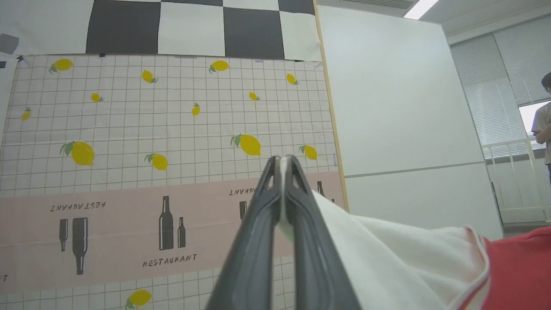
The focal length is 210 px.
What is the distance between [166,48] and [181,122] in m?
0.384

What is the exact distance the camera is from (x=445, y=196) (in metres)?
1.101

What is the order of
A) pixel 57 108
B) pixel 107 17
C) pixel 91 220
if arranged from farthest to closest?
pixel 107 17 → pixel 57 108 → pixel 91 220

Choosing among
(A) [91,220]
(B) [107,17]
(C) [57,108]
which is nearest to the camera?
(A) [91,220]

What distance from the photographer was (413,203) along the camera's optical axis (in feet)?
3.557

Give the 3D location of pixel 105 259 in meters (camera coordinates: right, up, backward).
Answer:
(-0.573, -0.382, -0.685)

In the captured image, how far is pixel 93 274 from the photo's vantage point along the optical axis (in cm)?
67.8

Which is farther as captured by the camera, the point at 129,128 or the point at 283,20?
the point at 283,20

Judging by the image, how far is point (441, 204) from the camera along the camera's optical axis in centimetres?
109.4

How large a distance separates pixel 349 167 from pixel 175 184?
78.3cm

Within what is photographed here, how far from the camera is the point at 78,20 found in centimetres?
77.0

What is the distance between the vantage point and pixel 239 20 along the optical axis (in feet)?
3.126

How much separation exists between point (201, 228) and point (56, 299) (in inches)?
21.77

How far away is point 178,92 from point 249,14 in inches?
19.07

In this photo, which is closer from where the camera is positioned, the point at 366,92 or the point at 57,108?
the point at 57,108

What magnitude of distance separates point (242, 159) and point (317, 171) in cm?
31.1

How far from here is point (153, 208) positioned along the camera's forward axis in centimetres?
66.3

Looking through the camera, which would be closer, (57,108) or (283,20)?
(57,108)

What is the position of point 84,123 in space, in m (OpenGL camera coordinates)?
(-0.646, 0.080, -0.691)

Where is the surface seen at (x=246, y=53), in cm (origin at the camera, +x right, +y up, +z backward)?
(-12.7, 42.8, -95.1)

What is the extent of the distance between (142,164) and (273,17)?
79.1cm

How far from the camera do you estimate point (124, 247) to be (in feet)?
2.257

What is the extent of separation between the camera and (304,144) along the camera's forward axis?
0.836 m
